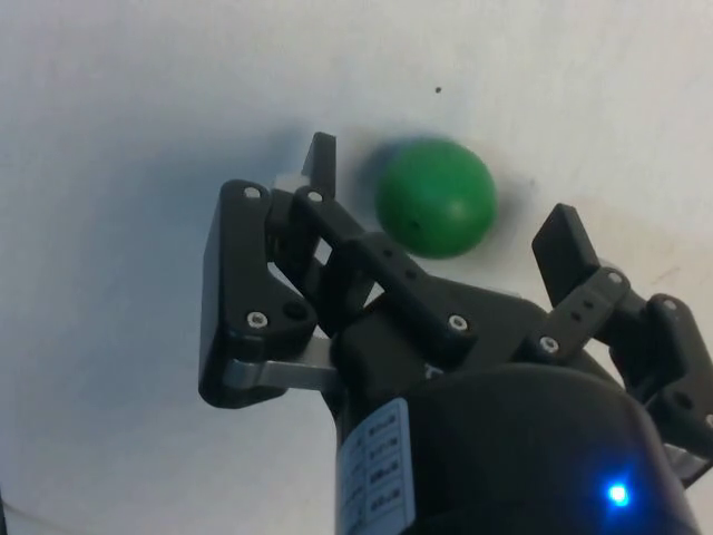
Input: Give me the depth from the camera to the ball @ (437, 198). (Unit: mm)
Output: 233 millimetres.
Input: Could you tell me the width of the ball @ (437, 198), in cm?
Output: 4.4 centimetres.
